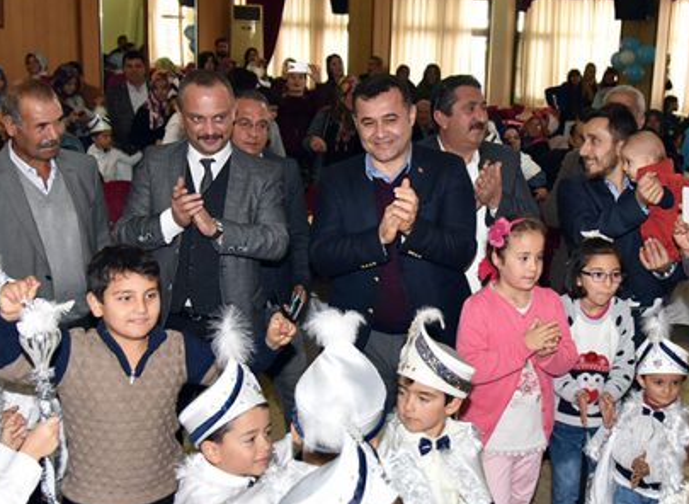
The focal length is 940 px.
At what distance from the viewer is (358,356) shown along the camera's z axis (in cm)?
231

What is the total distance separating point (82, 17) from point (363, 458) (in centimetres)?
1490

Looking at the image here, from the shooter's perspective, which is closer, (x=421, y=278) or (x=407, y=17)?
(x=421, y=278)

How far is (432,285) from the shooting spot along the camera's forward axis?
123 inches

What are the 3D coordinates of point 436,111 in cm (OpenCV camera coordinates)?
(35, -54, 360)

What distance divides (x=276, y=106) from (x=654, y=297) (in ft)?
19.1

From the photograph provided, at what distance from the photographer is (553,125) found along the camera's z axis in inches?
357

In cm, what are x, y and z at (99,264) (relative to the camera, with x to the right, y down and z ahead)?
(-67, 4, 258)

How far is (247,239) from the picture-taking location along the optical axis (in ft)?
10.2

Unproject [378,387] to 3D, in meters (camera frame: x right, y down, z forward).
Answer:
(0.08, 0.33, 2.31)

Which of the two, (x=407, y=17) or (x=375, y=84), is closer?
(x=375, y=84)

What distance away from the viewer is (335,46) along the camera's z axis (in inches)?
677

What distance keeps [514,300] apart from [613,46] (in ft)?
52.3

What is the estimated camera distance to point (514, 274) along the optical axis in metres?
2.97

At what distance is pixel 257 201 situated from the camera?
3.30m

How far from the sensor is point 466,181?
317 cm

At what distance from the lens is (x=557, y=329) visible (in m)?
2.91

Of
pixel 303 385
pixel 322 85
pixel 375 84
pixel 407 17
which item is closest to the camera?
pixel 303 385

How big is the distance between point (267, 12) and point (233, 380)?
1539 cm

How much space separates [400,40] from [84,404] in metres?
15.0

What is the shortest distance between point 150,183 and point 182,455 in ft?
3.38

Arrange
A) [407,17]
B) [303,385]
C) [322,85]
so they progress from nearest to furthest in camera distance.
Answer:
[303,385] < [322,85] < [407,17]
